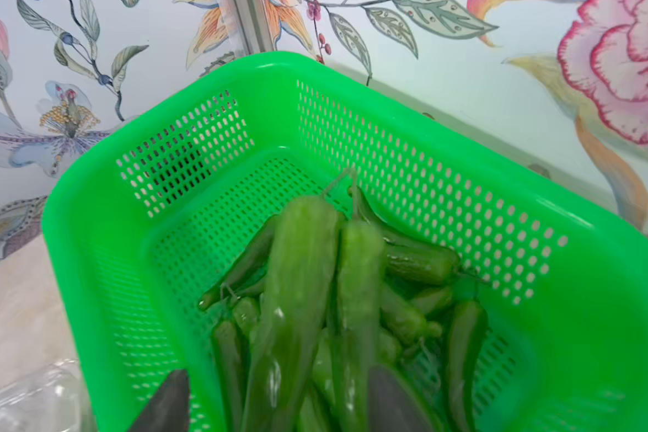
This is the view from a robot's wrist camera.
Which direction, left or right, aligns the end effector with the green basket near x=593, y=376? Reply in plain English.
Compared with the jaws, the green basket near x=593, y=376 is off to the right.
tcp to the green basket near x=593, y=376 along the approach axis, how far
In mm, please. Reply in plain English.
Depth-wise, along the approach, the green basket near x=593, y=376 lies in front of the fingers by 73 millimetres.
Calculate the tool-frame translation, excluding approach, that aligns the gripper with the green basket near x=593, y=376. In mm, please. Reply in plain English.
The in-plane displacement from the gripper axis to the green basket near x=593, y=376 amounts to 168 millimetres to the right and 86 millimetres down.
